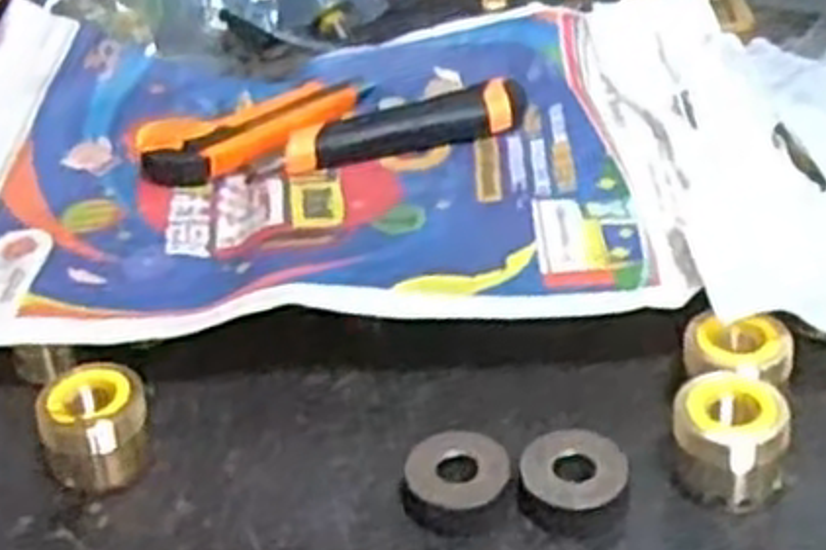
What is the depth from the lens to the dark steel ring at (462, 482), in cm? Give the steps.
Edges: (400, 479), (512, 479)
Real size across the line of sight ≈ 4.3 cm
Size in the image = 512 - 400 = 112 px
Focal length ≈ 1280 px
Depth = focal length · real size / size in the image = 1280 · 4.3 / 112 = 49.1 cm
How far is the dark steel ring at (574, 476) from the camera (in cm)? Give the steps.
Edges: (519, 481), (629, 481)
Real size across the line of sight ≈ 4.2 cm
Size in the image = 629 - 519 = 110 px
Depth = focal length · real size / size in the image = 1280 · 4.2 / 110 = 48.9 cm
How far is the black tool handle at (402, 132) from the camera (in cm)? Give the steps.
Edges: (279, 164), (524, 98)
Real size across the line of sight ≈ 13.3 cm
Size in the image = √((524 - 279)² + (164 - 98)²) = 254 px
Depth = focal length · real size / size in the image = 1280 · 13.3 / 254 = 67.0 cm
